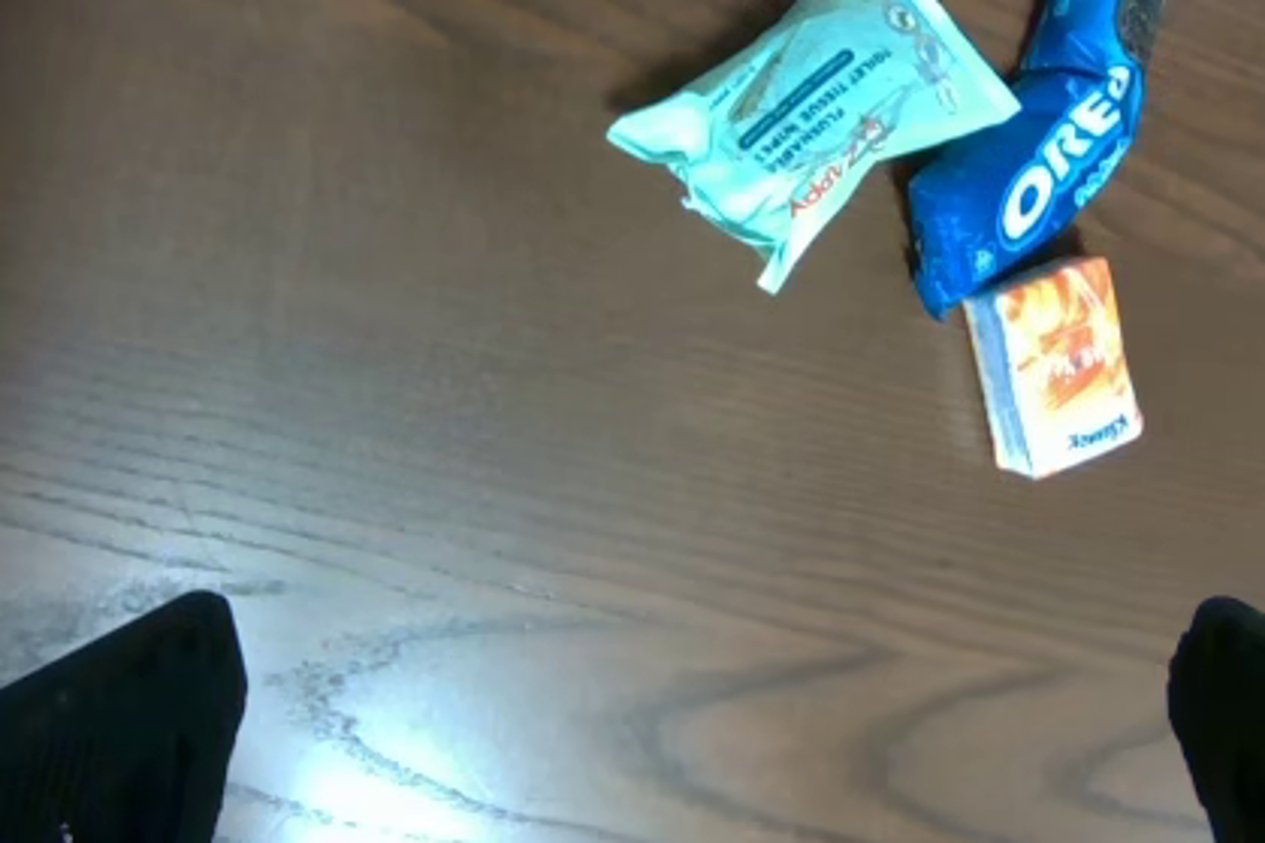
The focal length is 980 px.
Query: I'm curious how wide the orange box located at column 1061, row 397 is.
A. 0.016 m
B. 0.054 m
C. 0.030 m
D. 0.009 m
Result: B.
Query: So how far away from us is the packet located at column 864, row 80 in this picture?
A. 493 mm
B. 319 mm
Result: B.
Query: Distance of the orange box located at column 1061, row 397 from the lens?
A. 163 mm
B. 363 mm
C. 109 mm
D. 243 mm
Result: B.
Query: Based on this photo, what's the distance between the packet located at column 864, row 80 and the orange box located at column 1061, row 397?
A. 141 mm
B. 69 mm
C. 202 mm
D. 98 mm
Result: A.
